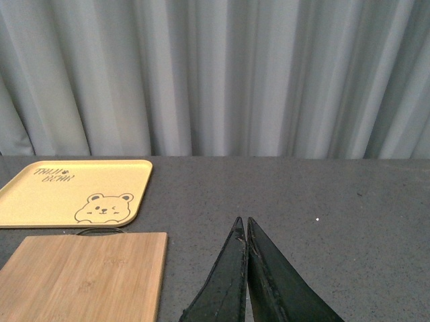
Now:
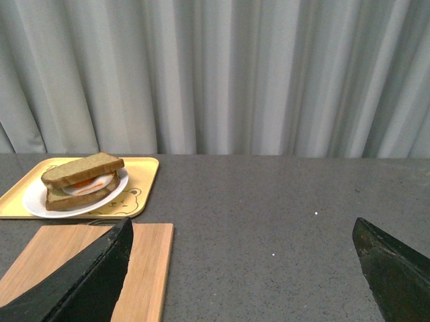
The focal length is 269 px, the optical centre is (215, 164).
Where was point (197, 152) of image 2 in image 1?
[193, 154]
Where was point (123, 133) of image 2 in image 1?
[115, 134]
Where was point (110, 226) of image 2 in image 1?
[100, 236]
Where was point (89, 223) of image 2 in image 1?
[77, 233]
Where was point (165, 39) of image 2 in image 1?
[157, 36]
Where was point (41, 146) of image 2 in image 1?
[29, 148]
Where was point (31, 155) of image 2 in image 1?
[19, 158]
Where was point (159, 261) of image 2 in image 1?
[151, 275]
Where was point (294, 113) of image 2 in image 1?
[293, 112]
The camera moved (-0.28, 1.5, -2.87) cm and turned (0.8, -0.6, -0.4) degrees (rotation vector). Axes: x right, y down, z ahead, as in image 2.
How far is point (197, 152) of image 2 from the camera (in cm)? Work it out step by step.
Same point in image 1: (193, 154)
Lens distortion: small
Without the rotation = (193, 154) rotated by (-0.8, 0.6, 0.4) degrees = (196, 158)
Shift in y = 158 - 152 = 6 px, too small to triangulate
Estimated depth ~ 80.3 cm
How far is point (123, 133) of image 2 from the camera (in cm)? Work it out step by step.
Same point in image 1: (115, 134)
Lens distortion: small
Without the rotation = (115, 134) rotated by (-0.8, 0.6, 0.4) degrees = (119, 137)
Shift in x = 119 - 123 = -4 px, too small to triangulate
Estimated depth ~ 72.5 cm
